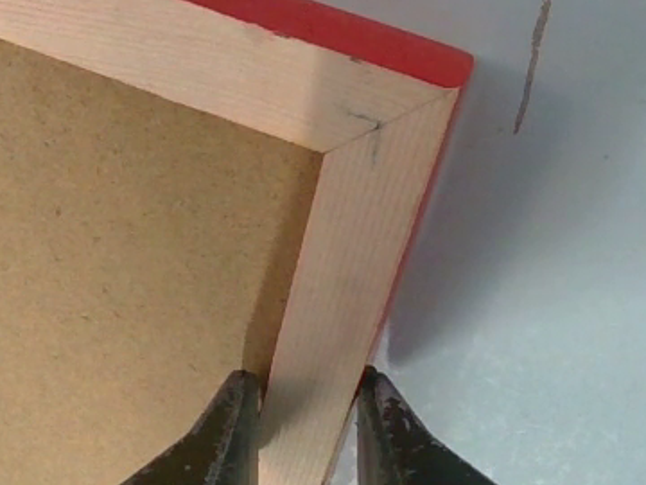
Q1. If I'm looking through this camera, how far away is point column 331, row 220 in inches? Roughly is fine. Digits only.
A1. 5

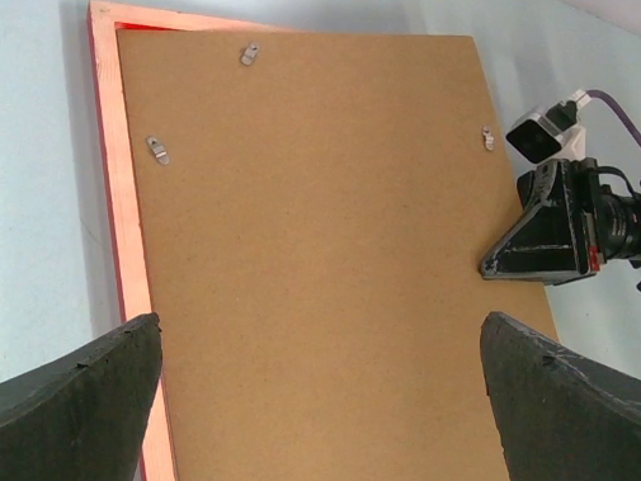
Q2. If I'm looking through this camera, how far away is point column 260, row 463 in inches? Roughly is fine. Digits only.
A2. 14

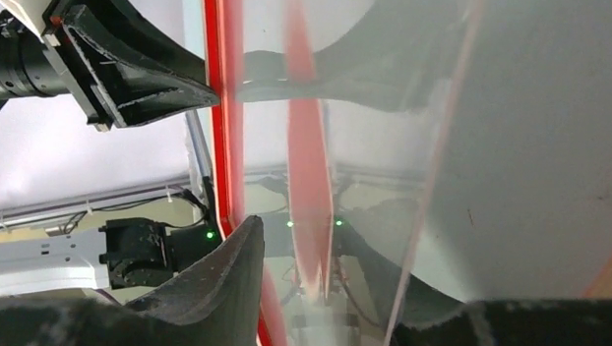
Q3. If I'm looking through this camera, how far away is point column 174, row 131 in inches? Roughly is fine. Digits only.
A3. 33

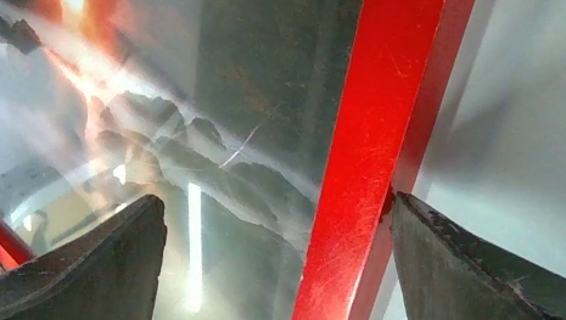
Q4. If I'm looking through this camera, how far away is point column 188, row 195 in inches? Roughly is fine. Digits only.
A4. 9

